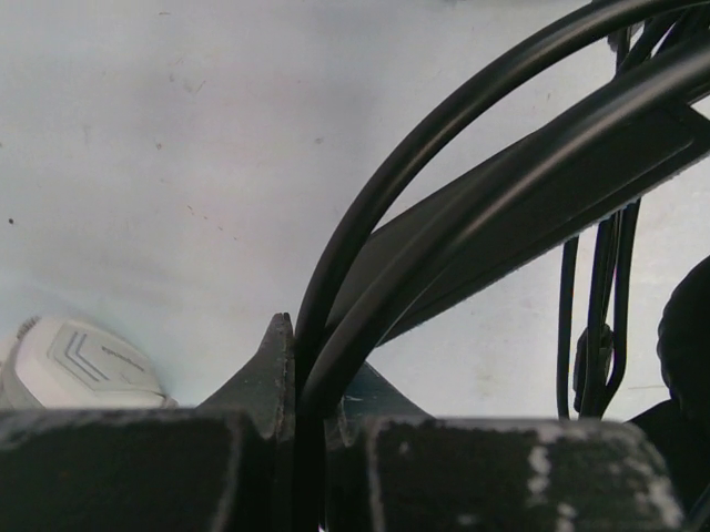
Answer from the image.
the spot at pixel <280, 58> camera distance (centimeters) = 35.7
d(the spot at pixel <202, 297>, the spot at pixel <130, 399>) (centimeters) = 9.5
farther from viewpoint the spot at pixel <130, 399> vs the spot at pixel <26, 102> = spot at pixel <26, 102>
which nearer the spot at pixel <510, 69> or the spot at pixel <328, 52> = spot at pixel <510, 69>
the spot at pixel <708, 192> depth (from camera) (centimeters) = 32.2
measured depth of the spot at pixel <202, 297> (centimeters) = 38.6
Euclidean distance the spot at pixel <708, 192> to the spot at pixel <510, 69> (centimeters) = 30.6
